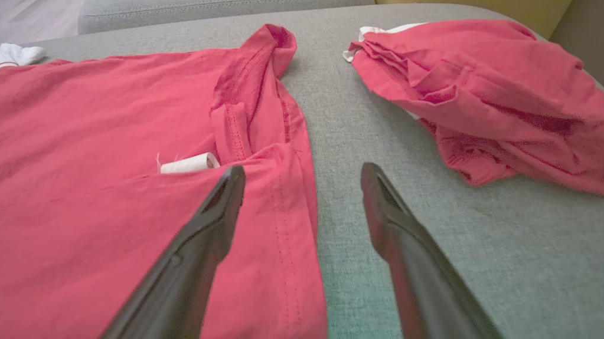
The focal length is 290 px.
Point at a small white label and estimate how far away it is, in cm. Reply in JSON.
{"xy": [189, 163], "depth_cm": 16.4}
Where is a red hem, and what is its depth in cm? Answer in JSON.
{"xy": [286, 209], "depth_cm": 14.9}
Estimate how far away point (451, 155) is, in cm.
17.3
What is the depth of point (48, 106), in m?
0.229
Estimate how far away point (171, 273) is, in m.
0.066
